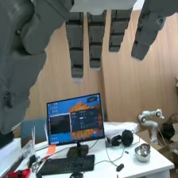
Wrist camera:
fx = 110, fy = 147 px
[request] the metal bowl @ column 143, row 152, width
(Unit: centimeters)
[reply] 9.9cm
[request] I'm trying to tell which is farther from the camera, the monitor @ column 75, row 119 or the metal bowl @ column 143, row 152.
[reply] The monitor
